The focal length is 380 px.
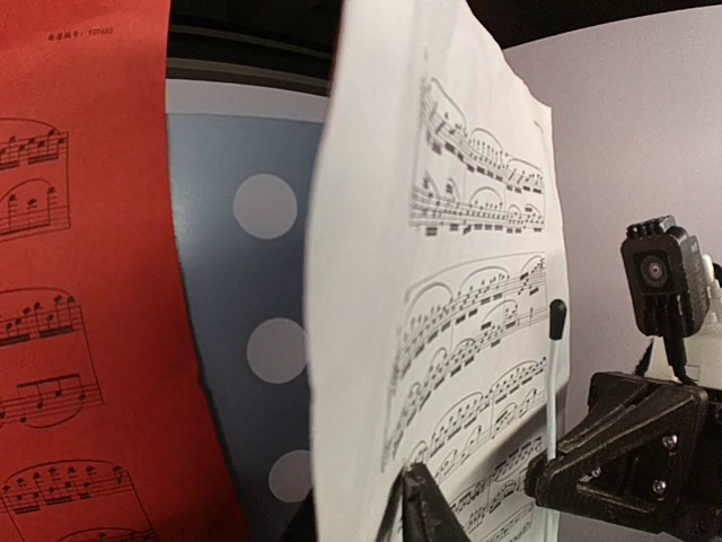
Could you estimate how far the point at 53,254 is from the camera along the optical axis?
0.233ft

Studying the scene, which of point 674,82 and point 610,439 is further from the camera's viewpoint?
point 674,82

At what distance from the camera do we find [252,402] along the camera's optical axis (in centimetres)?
11.3

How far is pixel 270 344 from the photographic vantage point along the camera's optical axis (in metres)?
0.12

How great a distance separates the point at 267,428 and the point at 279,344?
2.8 centimetres

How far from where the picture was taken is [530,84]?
1.700 feet

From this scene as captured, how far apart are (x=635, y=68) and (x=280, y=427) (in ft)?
2.00

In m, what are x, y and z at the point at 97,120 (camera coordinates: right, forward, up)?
(-0.073, 0.077, 0.043)

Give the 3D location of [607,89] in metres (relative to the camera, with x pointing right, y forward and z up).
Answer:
(0.347, 0.435, 0.283)

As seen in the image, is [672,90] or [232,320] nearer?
[232,320]

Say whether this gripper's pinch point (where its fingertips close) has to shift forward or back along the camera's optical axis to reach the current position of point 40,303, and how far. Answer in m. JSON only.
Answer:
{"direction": "back", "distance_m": 0.025}

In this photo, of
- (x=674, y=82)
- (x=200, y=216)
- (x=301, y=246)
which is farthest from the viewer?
(x=674, y=82)

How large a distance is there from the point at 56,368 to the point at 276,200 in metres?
0.09

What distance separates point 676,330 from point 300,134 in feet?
0.58

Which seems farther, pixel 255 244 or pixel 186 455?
pixel 255 244

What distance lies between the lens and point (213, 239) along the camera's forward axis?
0.11 m

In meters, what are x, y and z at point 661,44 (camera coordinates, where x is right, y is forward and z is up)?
(0.413, 0.356, 0.338)

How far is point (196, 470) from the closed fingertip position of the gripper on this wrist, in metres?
0.05

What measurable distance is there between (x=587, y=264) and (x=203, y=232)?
557mm

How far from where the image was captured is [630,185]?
44.7 cm

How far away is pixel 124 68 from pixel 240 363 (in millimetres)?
95

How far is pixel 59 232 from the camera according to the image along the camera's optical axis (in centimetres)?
7.2

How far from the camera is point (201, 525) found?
0.09m

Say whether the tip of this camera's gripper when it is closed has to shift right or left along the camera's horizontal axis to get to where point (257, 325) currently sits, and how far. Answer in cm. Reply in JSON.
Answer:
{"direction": "left", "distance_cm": 3.7}

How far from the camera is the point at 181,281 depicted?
100 millimetres

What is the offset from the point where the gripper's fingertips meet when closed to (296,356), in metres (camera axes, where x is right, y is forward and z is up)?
(-0.027, 0.035, 0.028)

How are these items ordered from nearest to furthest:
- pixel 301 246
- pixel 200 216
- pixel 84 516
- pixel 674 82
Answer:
pixel 84 516 → pixel 200 216 → pixel 301 246 → pixel 674 82
